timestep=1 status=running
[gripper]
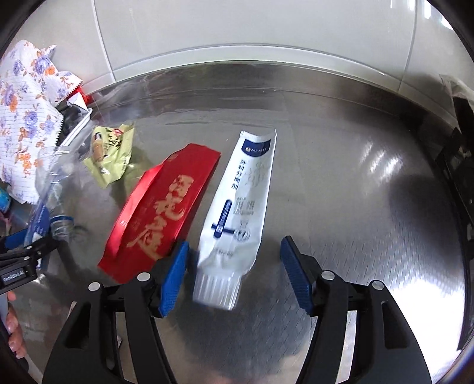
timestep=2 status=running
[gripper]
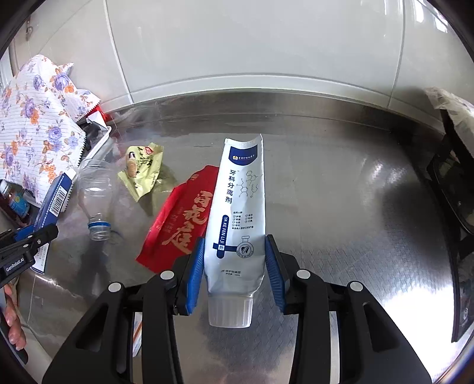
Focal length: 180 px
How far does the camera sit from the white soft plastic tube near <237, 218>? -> around 132 mm
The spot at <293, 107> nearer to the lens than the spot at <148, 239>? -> no
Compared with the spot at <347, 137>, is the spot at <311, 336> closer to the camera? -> yes
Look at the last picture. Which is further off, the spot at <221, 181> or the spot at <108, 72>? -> the spot at <108, 72>
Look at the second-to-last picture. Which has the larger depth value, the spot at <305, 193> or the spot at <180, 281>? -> the spot at <305, 193>
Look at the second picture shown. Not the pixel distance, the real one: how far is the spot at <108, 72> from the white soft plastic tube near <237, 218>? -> around 438 mm
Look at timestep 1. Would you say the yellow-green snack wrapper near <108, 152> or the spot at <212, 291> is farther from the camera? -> the yellow-green snack wrapper near <108, 152>
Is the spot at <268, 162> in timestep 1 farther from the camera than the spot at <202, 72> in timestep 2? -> no
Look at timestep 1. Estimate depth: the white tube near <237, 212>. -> around 133 mm
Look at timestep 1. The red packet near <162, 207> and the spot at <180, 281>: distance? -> around 60 mm
